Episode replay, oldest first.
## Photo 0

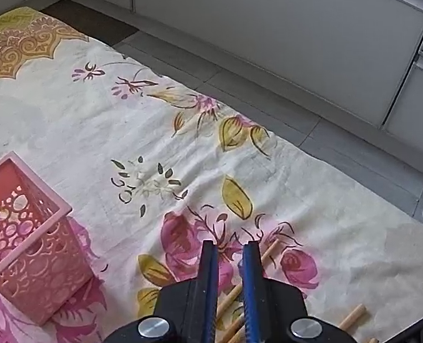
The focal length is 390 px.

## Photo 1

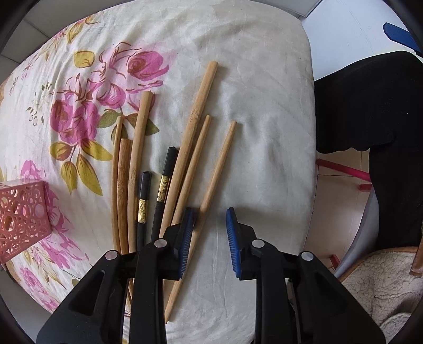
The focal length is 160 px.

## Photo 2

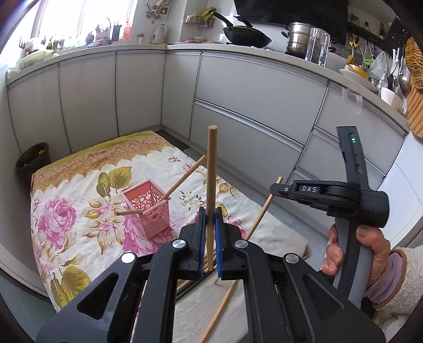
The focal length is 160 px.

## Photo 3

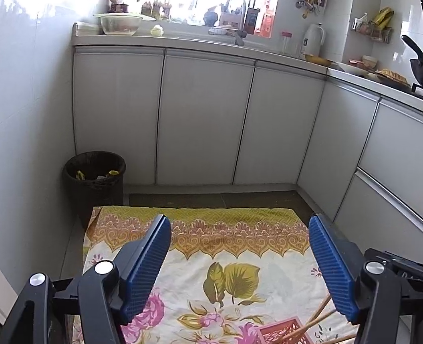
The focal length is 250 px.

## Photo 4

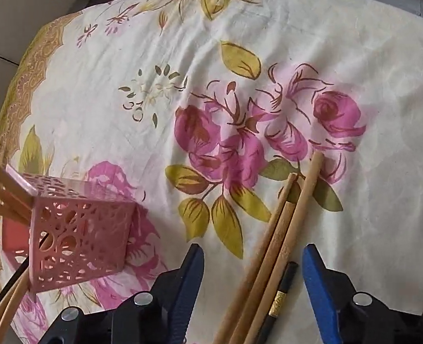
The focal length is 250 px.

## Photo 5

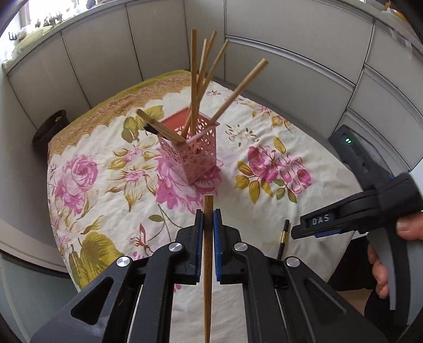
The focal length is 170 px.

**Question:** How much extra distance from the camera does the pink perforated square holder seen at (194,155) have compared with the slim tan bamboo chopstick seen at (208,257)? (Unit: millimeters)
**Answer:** About 129 millimeters

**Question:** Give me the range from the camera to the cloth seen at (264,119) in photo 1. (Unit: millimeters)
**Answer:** About 120 millimeters

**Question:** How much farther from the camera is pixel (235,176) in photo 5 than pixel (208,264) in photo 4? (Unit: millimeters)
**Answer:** 121 millimeters

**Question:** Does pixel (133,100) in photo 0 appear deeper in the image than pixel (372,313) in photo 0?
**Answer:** Yep

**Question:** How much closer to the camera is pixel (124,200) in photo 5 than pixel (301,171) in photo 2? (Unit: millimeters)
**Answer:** 427 millimeters

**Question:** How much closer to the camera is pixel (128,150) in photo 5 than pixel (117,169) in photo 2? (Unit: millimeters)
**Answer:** 134 millimeters

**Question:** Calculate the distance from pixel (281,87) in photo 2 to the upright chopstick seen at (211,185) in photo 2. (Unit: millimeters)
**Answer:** About 704 millimeters

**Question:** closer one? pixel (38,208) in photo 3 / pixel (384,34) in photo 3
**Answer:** Pixel (38,208) in photo 3

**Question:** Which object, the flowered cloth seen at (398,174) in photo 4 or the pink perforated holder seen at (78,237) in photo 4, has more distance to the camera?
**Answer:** The pink perforated holder

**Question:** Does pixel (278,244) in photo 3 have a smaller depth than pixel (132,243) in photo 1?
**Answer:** Nope

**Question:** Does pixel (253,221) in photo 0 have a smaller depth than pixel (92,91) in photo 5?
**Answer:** Yep

